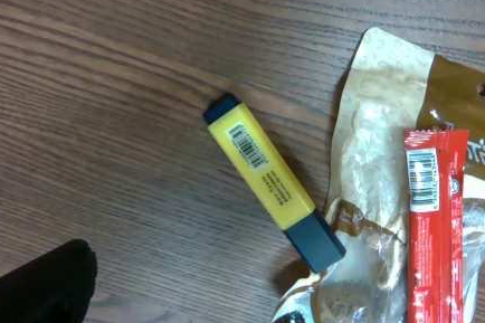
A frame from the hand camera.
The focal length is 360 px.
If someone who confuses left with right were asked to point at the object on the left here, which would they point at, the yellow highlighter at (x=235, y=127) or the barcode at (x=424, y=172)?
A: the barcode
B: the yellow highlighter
A

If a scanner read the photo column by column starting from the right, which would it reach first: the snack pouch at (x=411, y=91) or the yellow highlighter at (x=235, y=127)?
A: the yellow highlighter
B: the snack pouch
B

